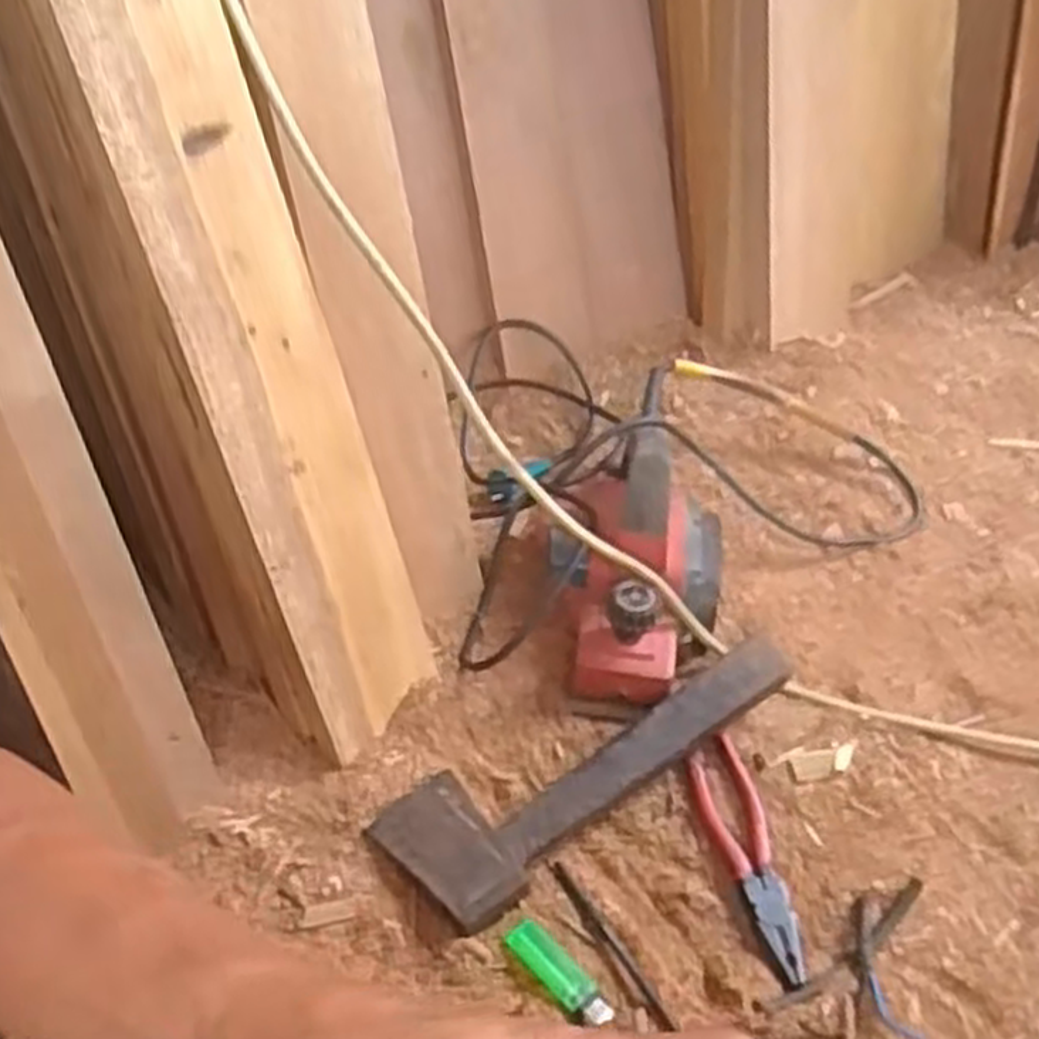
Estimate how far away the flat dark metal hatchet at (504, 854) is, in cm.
82.8
